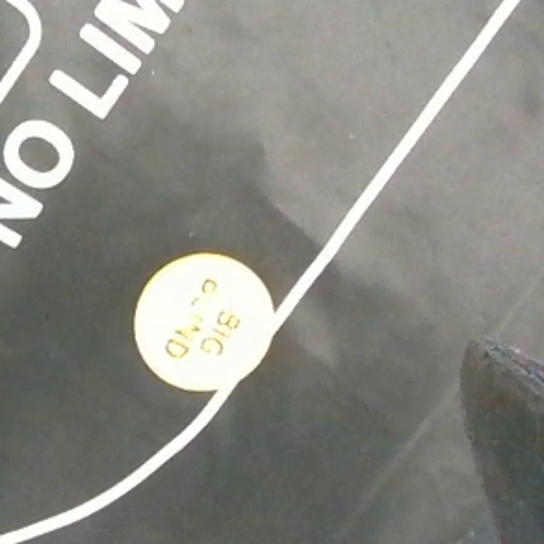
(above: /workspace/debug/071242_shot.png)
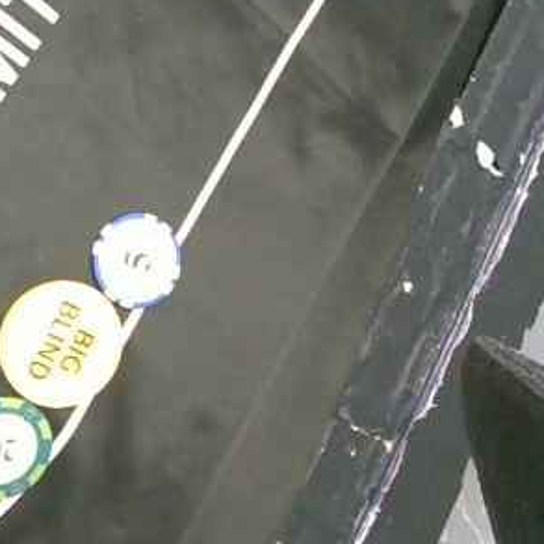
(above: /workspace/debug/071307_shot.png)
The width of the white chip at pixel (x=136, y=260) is 3.9 centimeters.
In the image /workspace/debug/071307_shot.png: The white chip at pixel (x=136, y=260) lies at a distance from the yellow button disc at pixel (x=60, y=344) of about 4.7 centimeters.
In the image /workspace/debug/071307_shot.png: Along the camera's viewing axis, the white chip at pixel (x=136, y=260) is 33.8 centimeters out.
